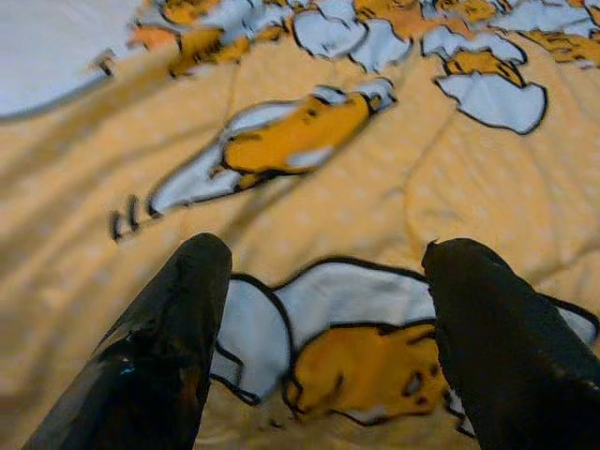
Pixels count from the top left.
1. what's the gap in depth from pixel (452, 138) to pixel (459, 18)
0.242 metres
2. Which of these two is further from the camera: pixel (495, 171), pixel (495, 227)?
pixel (495, 171)
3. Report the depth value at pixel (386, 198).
0.284 metres
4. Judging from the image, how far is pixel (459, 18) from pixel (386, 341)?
0.540 metres
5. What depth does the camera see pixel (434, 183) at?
0.288 metres
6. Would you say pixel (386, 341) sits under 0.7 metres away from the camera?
yes
